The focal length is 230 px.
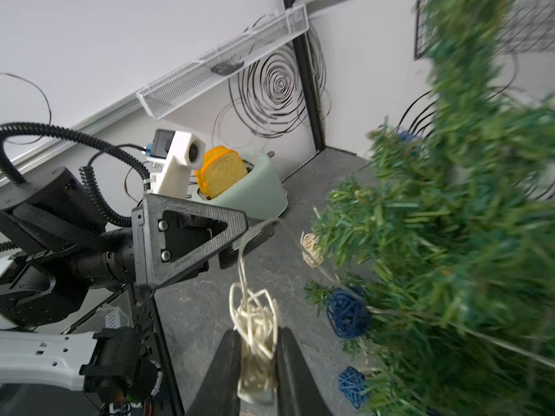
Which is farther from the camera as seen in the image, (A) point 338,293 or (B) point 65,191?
(B) point 65,191

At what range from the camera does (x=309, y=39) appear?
2.325 feet

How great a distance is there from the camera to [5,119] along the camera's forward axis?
0.399 m

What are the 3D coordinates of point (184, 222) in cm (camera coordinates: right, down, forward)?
(-7.6, 1.1, 18.2)

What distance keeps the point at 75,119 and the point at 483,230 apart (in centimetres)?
66.0

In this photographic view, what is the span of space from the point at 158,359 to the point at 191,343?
0.237ft

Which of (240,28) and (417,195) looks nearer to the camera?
(417,195)

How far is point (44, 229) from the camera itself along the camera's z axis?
0.180 m

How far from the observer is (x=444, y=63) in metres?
0.111

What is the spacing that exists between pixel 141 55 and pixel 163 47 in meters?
0.054

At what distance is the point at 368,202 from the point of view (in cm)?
13.8

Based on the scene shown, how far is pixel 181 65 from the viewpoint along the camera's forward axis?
0.549 metres

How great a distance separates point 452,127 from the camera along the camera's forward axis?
0.123 m

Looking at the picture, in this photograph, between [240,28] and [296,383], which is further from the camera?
[240,28]

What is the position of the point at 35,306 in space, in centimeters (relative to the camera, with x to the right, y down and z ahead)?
(-24.0, 9.2, 21.0)

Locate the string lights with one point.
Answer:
[255, 321]

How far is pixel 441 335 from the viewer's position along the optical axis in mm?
147

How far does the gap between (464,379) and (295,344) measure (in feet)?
0.391
